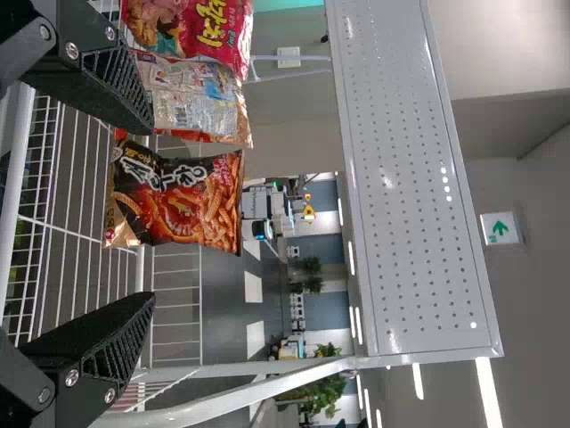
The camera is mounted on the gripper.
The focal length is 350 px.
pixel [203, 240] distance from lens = 498 millimeters.
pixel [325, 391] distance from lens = 7282 millimeters.
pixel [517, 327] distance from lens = 2302 millimeters.
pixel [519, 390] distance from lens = 2271 millimeters.
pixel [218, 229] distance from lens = 511 millimeters.
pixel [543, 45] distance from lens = 1730 millimeters.
